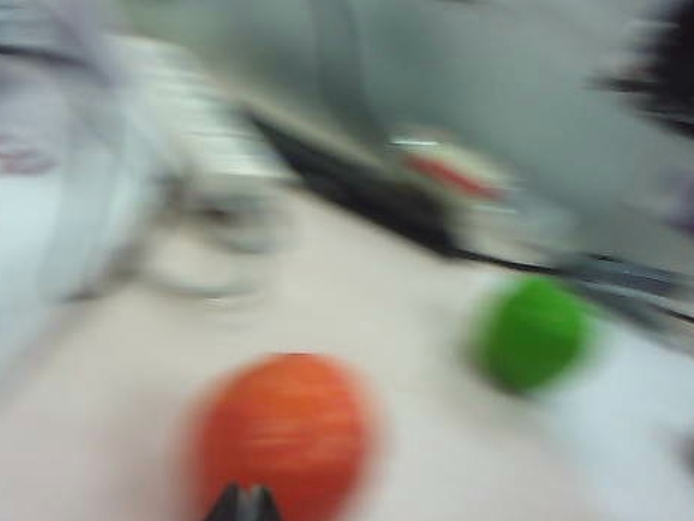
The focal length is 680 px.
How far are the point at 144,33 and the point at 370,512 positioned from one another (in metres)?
0.49

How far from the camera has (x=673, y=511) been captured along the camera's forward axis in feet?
1.55

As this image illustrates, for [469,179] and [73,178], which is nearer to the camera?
[73,178]

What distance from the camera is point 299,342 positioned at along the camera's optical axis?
1.319ft

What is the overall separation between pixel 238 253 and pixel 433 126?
0.33 meters

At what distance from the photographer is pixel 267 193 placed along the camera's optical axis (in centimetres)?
45.4

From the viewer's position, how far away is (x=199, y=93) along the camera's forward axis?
0.50 metres

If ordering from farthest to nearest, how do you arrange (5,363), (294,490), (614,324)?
(614,324)
(5,363)
(294,490)

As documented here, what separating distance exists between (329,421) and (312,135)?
17.51 inches

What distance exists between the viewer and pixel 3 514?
238 millimetres

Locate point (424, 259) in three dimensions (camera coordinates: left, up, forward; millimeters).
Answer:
(-66, 1, 580)

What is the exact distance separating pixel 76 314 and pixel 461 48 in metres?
0.46

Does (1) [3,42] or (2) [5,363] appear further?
(1) [3,42]

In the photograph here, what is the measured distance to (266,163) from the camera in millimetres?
462

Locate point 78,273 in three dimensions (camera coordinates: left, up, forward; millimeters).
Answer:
(128, -6, 317)

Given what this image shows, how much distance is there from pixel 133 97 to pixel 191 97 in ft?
0.29

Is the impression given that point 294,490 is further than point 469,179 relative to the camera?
No

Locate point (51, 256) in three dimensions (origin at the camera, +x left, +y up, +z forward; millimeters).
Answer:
(137, 2, 310)

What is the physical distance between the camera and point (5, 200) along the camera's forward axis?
0.31 metres

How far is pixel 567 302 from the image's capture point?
470 millimetres

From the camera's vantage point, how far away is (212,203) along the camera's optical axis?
431 mm

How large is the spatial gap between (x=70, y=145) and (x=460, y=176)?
0.38m

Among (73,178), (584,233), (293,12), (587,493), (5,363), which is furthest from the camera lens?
(584,233)
